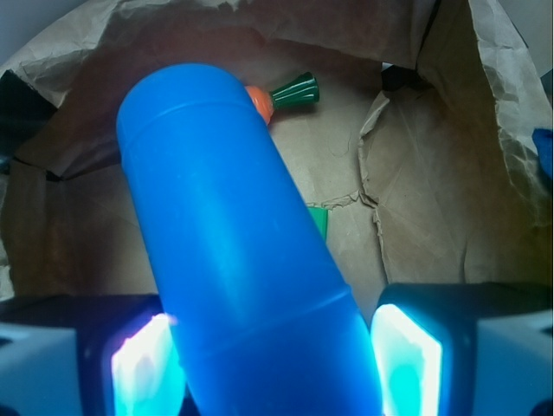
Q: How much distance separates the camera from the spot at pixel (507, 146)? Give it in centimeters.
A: Maybe 9.9 cm.
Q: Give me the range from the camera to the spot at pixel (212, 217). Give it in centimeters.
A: 7.8 cm.
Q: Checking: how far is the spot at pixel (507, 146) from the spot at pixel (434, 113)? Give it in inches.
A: Around 3.8 in.
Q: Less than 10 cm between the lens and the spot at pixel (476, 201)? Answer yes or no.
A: no
